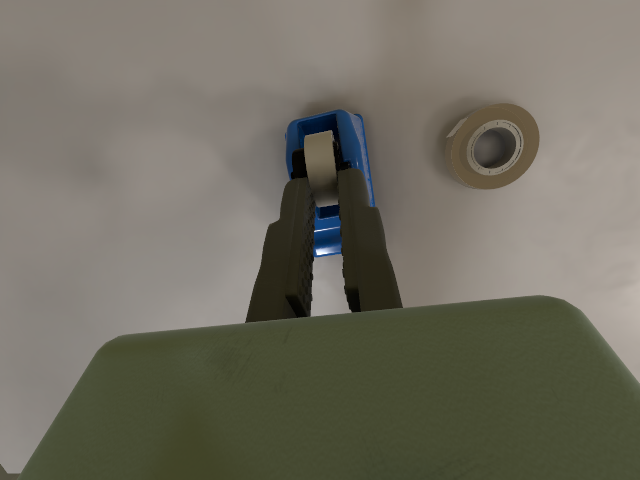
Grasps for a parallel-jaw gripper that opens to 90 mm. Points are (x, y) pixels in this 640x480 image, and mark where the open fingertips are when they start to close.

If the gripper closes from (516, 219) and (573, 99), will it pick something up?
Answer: No

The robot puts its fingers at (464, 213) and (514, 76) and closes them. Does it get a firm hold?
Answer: Yes

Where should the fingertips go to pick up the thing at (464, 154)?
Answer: [[482, 204], [490, 89]]

